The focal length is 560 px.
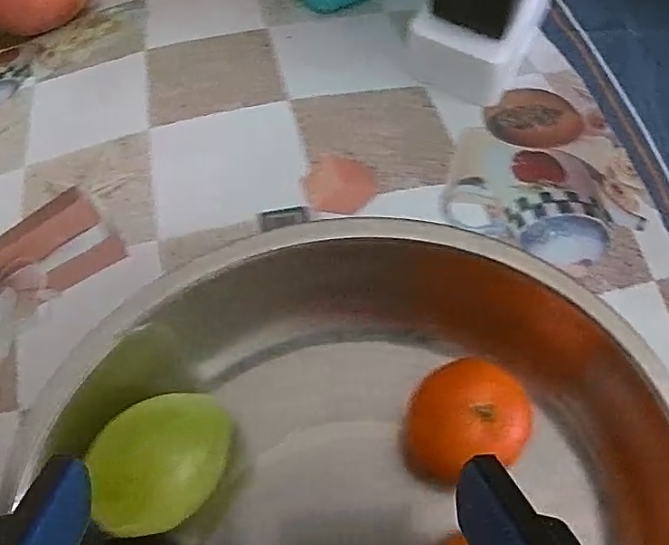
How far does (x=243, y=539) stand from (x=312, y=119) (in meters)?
0.179

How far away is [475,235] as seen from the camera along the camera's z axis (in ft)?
0.602

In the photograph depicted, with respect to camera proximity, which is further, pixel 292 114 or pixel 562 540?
pixel 292 114

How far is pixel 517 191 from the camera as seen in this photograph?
9.06 inches

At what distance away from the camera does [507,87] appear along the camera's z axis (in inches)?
10.28

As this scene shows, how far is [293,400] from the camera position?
190 millimetres

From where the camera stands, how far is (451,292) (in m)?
0.190

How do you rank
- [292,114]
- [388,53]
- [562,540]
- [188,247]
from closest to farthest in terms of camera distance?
[562,540] < [188,247] < [292,114] < [388,53]

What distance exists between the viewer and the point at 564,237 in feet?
0.722

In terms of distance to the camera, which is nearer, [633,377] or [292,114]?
[633,377]

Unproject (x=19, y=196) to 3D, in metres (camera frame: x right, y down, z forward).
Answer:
(-0.149, -0.039, 0.233)

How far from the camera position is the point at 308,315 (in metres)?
0.195

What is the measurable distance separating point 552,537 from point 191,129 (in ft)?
0.734

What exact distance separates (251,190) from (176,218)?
3.4 centimetres

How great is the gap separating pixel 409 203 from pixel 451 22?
0.303 feet

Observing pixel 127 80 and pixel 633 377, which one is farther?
pixel 127 80

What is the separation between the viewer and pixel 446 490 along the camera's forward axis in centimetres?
17.6

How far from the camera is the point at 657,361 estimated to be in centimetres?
16.2

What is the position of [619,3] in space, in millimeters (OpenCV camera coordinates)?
(194, -180, 304)

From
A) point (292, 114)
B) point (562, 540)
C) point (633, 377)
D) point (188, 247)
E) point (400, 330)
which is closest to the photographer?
point (562, 540)

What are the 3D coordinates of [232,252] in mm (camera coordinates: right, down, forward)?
(-33, -7, 180)

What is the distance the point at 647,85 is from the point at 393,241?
203mm

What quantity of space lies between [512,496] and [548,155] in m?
0.187
